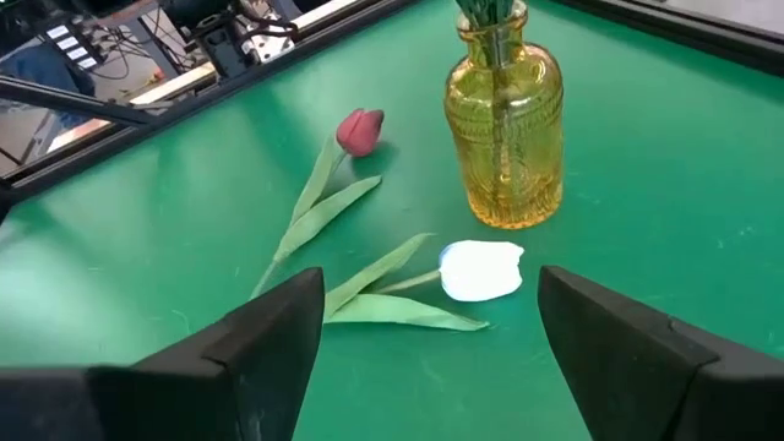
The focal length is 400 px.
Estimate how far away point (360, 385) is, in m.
0.22
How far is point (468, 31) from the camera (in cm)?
19.1
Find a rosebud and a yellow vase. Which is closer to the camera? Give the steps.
Rosebud: at (358, 134), depth ≈ 33.8 cm
Yellow vase: at (505, 83), depth ≈ 19.7 cm
Comparison: 19.7 < 33.8
Answer: yellow vase
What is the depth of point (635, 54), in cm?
33.1
